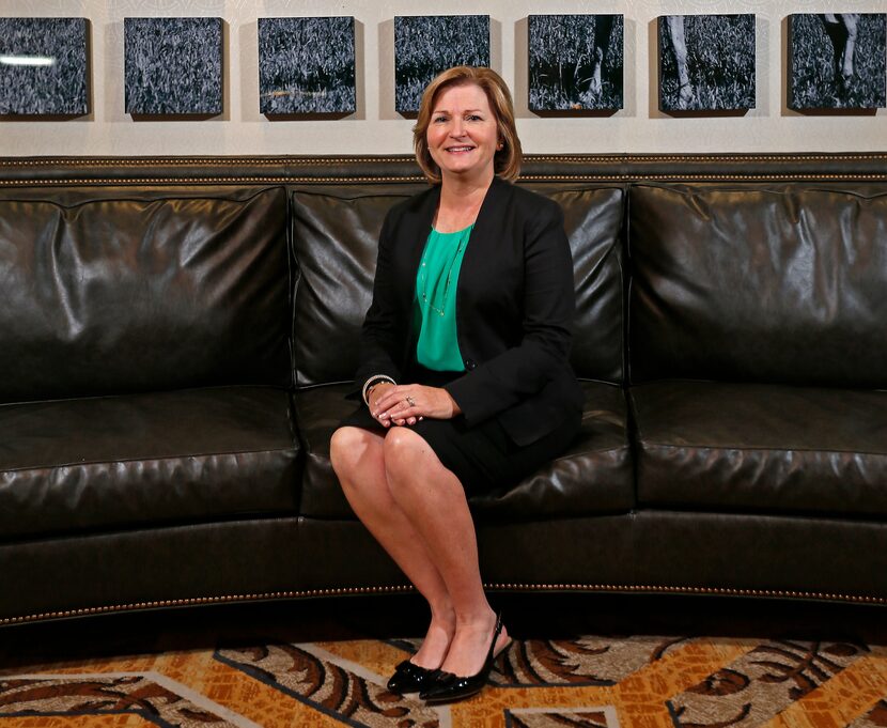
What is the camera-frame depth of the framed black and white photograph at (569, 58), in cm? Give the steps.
Edges: (575, 14), (575, 116)
True size across the line of sight ≈ 30.6 cm
Size in the image = 116 − 14 = 102 px
Focal length ≈ 1000 px
Distance = focal length × true size ÷ size in the image = 1000 × 30.6 ÷ 102 = 300.0 cm
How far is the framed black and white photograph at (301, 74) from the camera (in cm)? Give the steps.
Edges: (305, 17), (305, 118)
True size across the line of sight ≈ 30.6 cm
Size in the image = 118 − 17 = 101 px
Distance = focal length × true size ÷ size in the image = 1000 × 30.6 ÷ 101 = 303.0 cm
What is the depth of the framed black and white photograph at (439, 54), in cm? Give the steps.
Edges: (414, 16), (414, 118)
True size across the line of sight ≈ 30.9 cm
Size in the image = 118 − 16 = 102 px
Distance = focal length × true size ÷ size in the image = 1000 × 30.9 ÷ 102 = 302.9 cm
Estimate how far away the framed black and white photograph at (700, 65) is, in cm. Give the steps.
Edges: (706, 14), (707, 115)
True size across the line of sight ≈ 30.4 cm
Size in the image = √((707 − 706)² + (115 − 14)²) = 101 px
Distance = focal length × true size ÷ size in the image = 1000 × 30.4 ÷ 101 = 301.0 cm
